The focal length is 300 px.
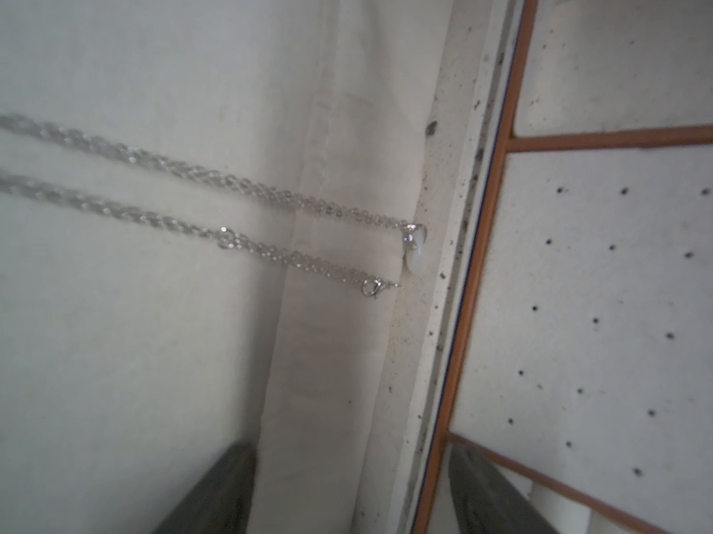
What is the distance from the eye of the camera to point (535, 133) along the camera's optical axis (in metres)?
0.092

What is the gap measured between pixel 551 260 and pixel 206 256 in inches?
3.67

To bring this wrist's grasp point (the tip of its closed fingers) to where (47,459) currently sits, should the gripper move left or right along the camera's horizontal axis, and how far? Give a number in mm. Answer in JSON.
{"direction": "left", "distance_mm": 61}

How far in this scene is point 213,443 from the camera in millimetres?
81

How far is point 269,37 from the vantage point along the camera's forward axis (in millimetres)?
76

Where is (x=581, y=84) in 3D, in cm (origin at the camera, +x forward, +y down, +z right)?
(8.9, -4.7, 6.2)

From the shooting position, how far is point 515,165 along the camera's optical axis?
0.308ft

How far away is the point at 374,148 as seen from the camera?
0.096m

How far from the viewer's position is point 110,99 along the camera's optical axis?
5.9 centimetres

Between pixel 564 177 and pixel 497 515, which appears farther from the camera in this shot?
pixel 564 177

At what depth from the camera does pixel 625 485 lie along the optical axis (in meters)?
0.074

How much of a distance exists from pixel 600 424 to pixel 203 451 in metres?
0.105

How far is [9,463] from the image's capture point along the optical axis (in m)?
0.055

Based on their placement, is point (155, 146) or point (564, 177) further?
point (564, 177)

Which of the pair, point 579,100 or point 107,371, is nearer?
point 107,371

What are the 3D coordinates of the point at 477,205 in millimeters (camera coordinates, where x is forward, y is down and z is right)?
(97, -18, 37)

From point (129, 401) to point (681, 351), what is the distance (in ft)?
0.427

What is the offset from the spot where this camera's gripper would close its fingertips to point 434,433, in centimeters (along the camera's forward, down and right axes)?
(0.4, -0.3, 3.1)

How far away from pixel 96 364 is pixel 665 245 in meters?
0.135

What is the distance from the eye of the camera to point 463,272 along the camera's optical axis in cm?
9.7

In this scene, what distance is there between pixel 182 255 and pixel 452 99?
0.310 feet

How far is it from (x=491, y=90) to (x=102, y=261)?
11.4cm

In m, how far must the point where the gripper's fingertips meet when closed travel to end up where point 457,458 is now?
0.035

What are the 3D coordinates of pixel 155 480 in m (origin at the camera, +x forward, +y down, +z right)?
(0.072, 0.052, -0.052)
